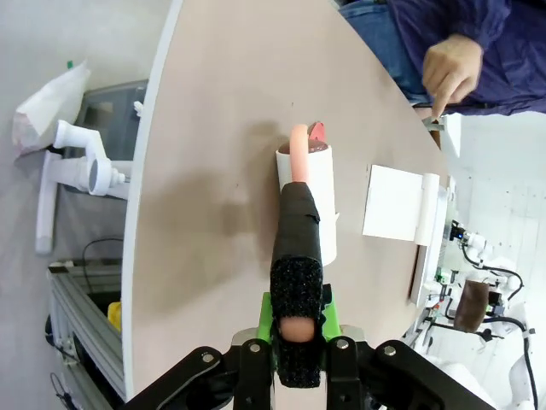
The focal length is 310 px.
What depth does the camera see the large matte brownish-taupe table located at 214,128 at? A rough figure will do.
Around 8 inches.
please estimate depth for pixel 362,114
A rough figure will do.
Looks like 15 inches.
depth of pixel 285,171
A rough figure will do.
Maybe 10 inches.
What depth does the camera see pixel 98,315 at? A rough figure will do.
It's roughly 21 inches from the lens.
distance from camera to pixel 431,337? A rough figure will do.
Close to 98 inches.
